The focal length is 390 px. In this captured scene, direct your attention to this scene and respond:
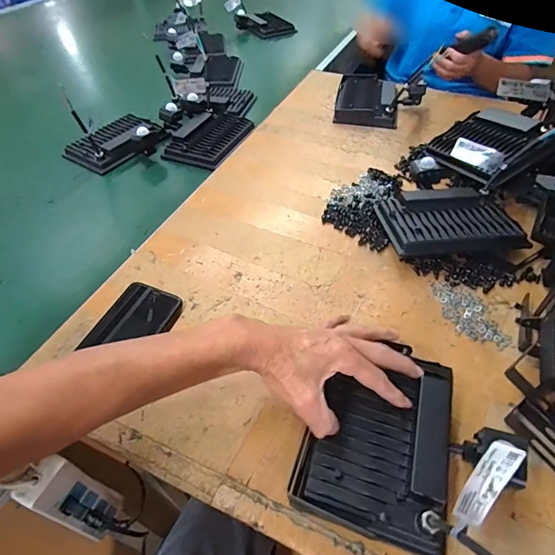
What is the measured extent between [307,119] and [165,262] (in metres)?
0.477

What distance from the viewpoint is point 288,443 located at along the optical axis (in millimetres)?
384

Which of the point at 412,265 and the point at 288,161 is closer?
the point at 412,265

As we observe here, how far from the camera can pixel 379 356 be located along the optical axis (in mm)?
386

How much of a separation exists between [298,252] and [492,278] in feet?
0.865

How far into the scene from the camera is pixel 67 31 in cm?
218.1

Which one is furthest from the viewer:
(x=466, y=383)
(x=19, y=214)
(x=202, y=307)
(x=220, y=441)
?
(x=19, y=214)

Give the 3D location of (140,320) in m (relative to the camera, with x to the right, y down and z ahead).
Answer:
(-0.166, 0.052, 0.471)

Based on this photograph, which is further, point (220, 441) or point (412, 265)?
point (412, 265)

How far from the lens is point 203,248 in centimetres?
56.7

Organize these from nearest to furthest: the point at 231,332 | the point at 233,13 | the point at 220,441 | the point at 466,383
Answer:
the point at 231,332
the point at 220,441
the point at 466,383
the point at 233,13

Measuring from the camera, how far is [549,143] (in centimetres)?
58.2

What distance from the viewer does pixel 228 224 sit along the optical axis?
1.961 ft

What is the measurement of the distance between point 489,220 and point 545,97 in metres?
0.195

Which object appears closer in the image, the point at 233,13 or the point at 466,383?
the point at 466,383

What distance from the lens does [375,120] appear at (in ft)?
2.668

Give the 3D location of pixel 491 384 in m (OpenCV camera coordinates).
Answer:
(0.230, 0.115, 0.420)

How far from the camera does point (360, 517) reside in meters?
0.326

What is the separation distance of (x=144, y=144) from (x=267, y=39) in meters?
0.791

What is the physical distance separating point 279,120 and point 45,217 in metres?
0.488

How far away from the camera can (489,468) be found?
0.975 ft

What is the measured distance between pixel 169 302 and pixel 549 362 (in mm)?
415

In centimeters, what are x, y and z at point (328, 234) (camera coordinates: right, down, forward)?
(7.6, -6.5, 58.8)
